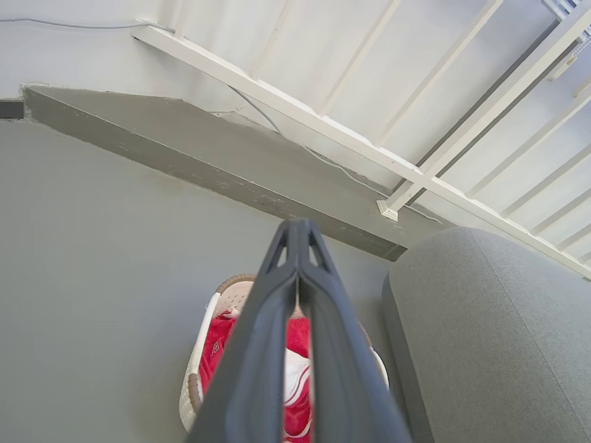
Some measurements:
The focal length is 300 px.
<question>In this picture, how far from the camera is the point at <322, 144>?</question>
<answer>42.4 inches.</answer>
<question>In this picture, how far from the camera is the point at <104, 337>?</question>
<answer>17.8 inches.</answer>
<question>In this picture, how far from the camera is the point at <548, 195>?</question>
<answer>42.7 inches.</answer>
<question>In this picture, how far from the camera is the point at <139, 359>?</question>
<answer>18.1 inches.</answer>
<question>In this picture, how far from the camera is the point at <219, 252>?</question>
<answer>26.6 inches.</answer>
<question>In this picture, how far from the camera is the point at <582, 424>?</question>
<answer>15.1 inches.</answer>
